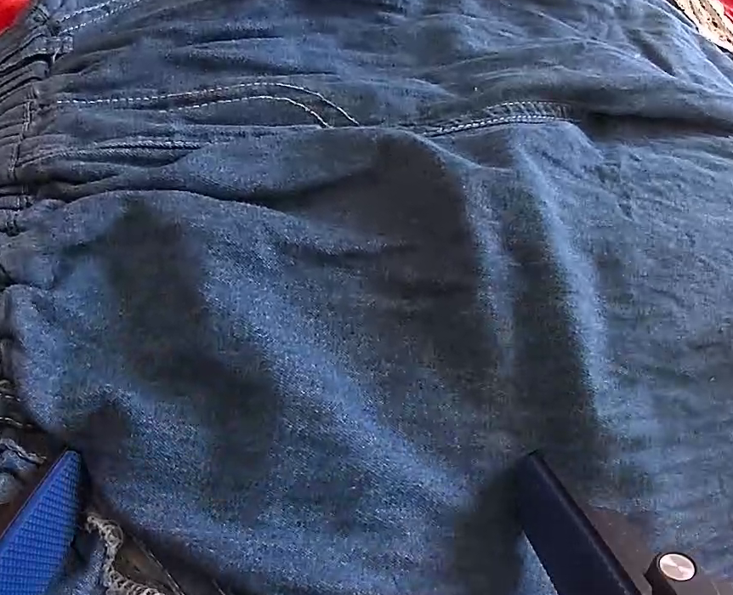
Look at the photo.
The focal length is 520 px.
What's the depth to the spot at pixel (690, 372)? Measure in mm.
approximately 127 millimeters
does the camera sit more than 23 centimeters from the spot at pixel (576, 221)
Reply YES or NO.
NO
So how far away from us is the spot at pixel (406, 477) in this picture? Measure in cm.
approximately 9.8 centimeters
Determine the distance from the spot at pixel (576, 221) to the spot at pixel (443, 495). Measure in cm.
approximately 8.5 centimeters
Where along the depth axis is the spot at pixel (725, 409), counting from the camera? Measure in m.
approximately 0.125 meters
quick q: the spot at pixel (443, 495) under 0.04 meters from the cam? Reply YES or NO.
NO
